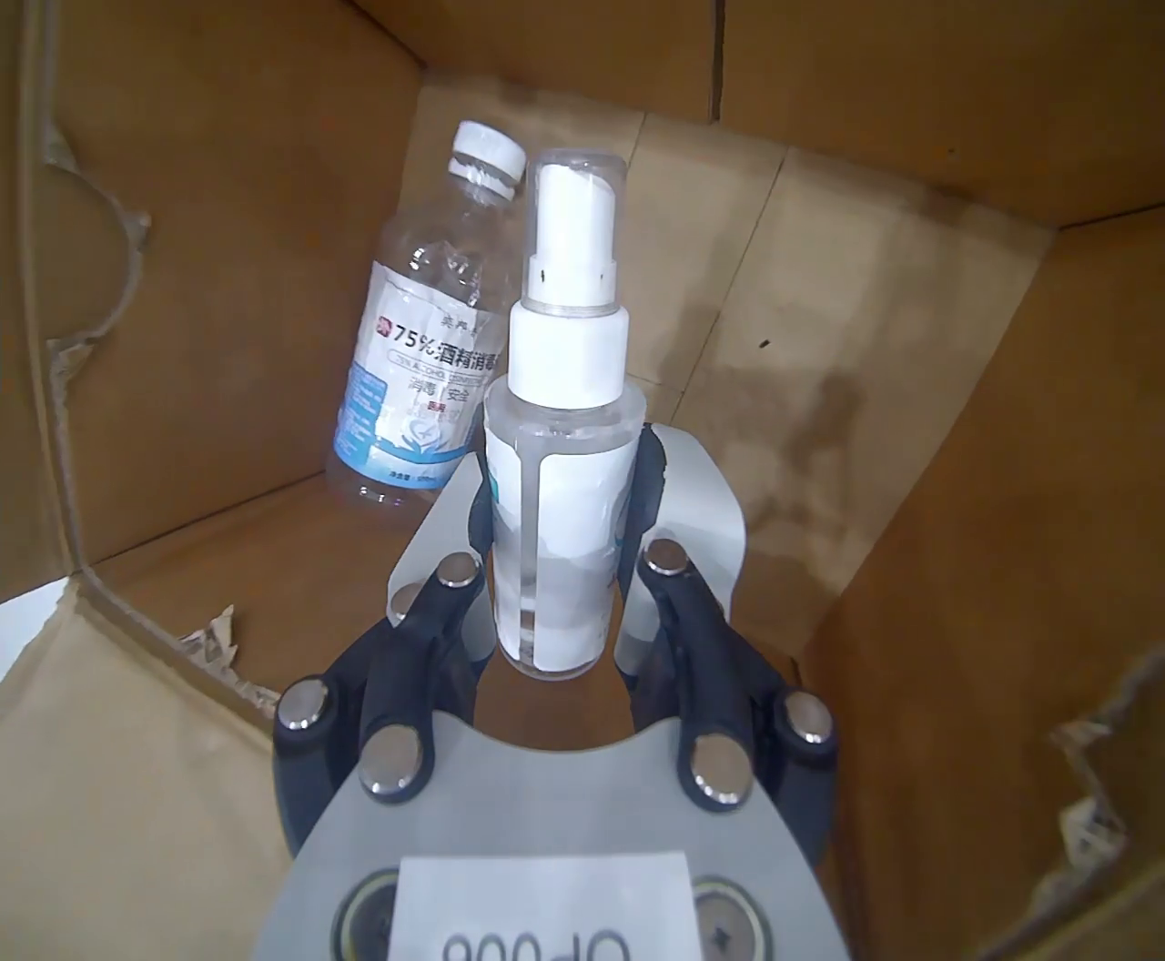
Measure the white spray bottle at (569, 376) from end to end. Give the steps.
True size ~ 13.4 cm
Opposite edges: (520, 668), (608, 153)
Apparent size = sqrt((608 - 520)**2 + (668 - 153)**2) = 522 px
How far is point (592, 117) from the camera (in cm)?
18.7
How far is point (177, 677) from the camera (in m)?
0.138
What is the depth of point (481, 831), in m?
0.052
